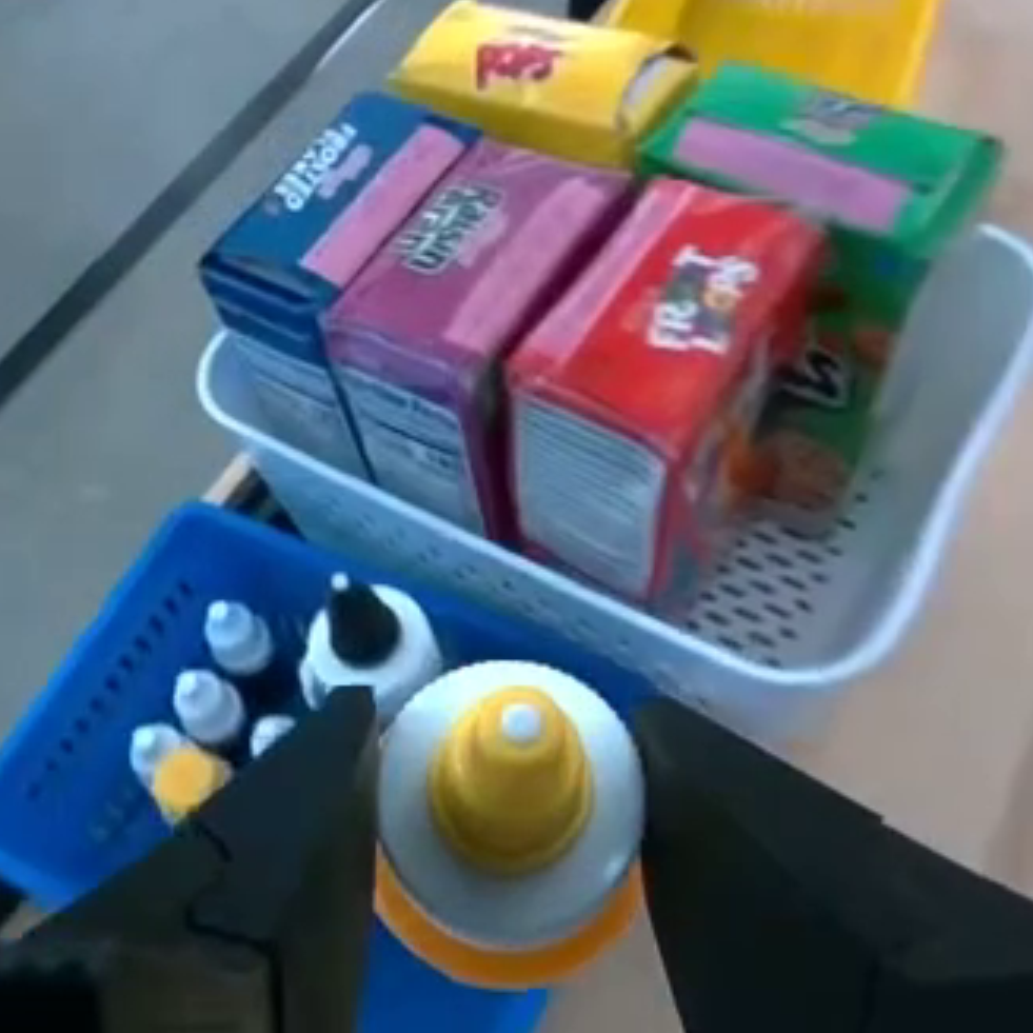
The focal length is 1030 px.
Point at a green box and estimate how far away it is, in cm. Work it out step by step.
Position in the image: (876, 169)
Opposite edges: (682, 102), (932, 257)
Size in pixels = sqrt((932 - 682)**2 + (257 - 102)**2) = 294 px
Physical size ~ 7.0 cm
Distance = focal length * physical size / size in pixels = 1030 * 7.0 / 294 = 24.5 cm
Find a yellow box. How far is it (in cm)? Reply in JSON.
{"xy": [567, 86], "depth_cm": 25.6}
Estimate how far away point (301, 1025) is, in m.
0.068
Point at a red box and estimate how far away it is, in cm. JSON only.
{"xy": [649, 358], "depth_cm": 21.1}
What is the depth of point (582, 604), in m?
0.234
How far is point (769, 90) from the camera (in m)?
0.244
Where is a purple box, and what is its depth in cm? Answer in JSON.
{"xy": [503, 232], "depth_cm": 23.4}
